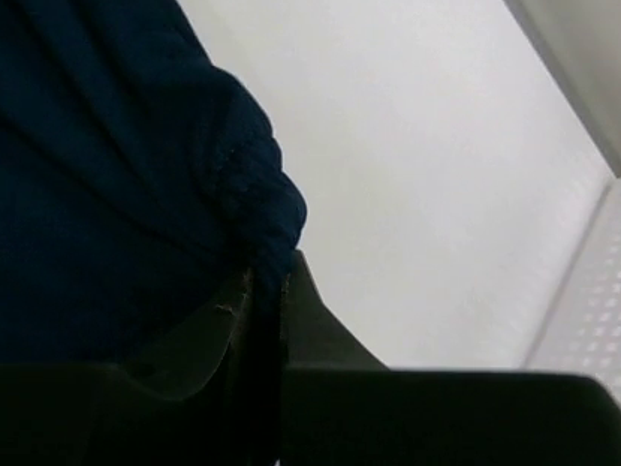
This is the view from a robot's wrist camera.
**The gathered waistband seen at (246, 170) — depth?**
around 6.3 inches

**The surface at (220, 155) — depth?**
around 6.3 inches

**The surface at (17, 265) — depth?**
around 6.8 inches

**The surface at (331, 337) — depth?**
around 3.6 inches

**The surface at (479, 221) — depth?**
around 14.2 inches

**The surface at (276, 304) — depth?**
around 4.3 inches

